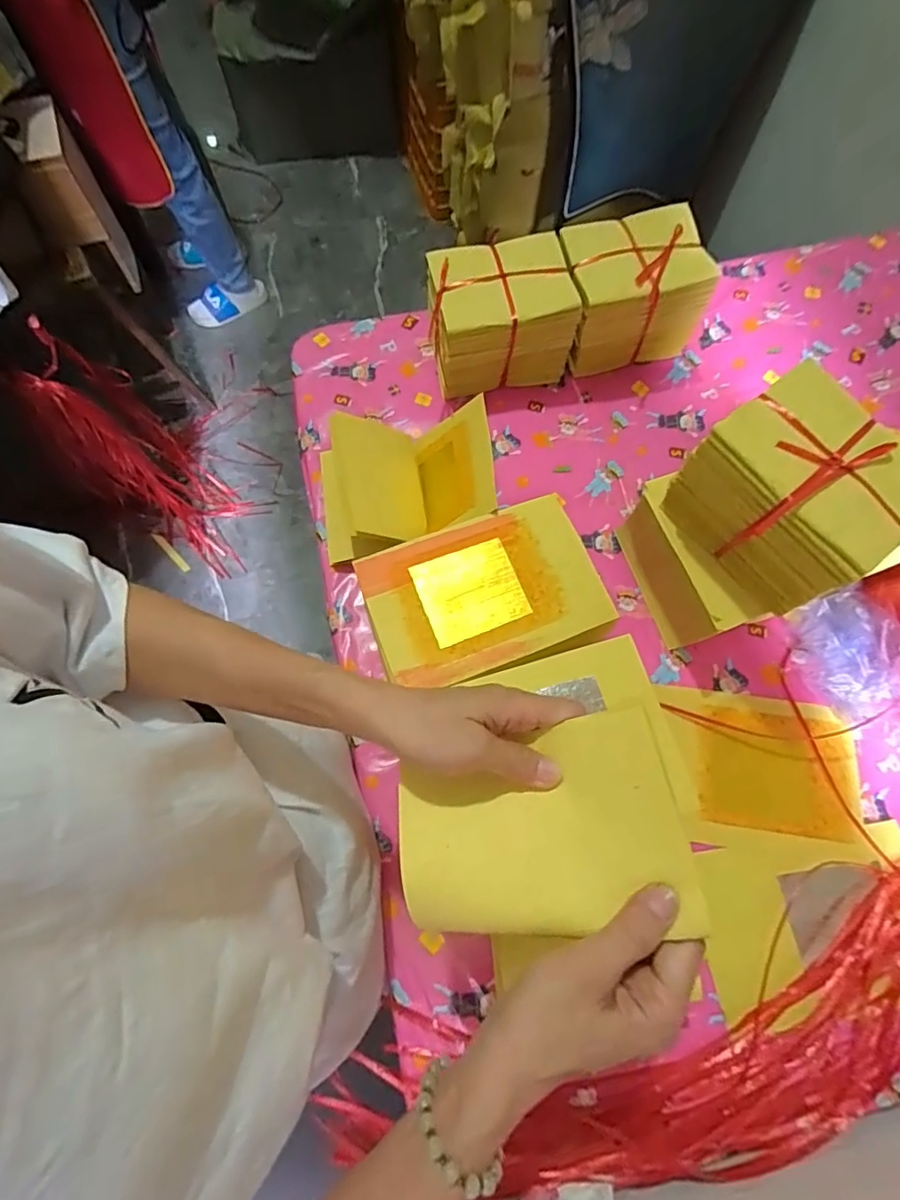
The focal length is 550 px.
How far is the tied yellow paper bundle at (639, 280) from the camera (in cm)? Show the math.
Opposite edges: (687, 204), (575, 377)
Actual span ≈ 26.6 cm
Span in the image = √((687 − 575)² + (377 − 204)²) = 206 px
Distance = focal length × actual span ÷ span in the image = 550 × 26.6 ÷ 206 = 71.0 cm
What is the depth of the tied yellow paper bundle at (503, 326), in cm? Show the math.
Opposite edges: (431, 328), (582, 303)
Actual span ≈ 19.6 cm
Span in the image = √((582 − 431)² + (328 − 303)²) = 153 px
Distance = focal length × actual span ÷ span in the image = 550 × 19.6 ÷ 153 = 70.5 cm
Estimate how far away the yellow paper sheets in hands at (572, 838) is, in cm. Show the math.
Opposite edges: (400, 853), (693, 855)
Actual span ≈ 16.7 cm
Span in the image = √((693 − 400)² + (855 − 853)²) = 293 px
Distance = focal length × actual span ÷ span in the image = 550 × 16.7 ÷ 293 = 31.3 cm
